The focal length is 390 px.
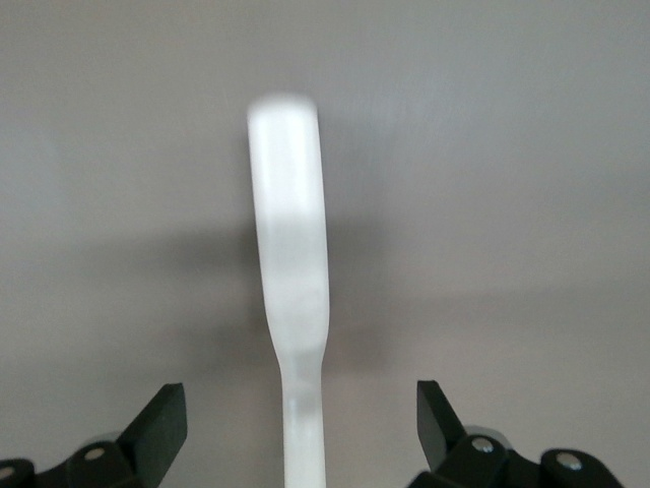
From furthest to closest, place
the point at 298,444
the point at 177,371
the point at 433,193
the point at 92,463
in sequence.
the point at 177,371 → the point at 433,193 → the point at 298,444 → the point at 92,463

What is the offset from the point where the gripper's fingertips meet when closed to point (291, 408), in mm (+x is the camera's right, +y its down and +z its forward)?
(-10, 35, 65)

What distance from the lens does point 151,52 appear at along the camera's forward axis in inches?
9.41

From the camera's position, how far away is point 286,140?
0.660 ft

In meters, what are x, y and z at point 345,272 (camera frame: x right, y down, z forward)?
(0.012, 0.018, 0.264)

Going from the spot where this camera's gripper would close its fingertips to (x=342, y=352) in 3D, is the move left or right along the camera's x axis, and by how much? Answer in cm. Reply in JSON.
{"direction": "right", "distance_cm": 2.1}

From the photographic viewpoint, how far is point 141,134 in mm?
248

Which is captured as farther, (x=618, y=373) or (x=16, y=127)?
(x=618, y=373)

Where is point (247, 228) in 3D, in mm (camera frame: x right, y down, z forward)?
(-53, -11, 258)

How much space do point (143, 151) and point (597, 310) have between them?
0.323 metres

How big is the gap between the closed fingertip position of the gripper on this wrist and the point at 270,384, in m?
0.125

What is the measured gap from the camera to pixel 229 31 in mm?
237

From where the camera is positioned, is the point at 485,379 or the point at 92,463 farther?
the point at 485,379

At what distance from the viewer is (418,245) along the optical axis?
0.261 meters

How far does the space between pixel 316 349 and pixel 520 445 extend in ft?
0.599

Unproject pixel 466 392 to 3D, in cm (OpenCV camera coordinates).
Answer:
(10.0, 10.6, 28.0)

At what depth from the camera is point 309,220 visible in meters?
0.214

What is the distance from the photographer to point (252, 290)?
266 mm

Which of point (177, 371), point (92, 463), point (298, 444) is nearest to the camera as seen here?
point (92, 463)

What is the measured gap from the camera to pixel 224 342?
0.273m

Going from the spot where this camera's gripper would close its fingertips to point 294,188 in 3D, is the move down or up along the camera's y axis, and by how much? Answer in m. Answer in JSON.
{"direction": "up", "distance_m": 0.090}

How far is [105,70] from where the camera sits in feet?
0.791

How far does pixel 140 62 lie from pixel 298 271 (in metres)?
0.163

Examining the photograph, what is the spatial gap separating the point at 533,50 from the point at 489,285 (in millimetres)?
150

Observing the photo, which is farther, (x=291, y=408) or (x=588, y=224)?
(x=588, y=224)

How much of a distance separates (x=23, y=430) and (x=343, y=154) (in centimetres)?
30.5

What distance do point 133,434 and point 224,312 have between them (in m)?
0.155
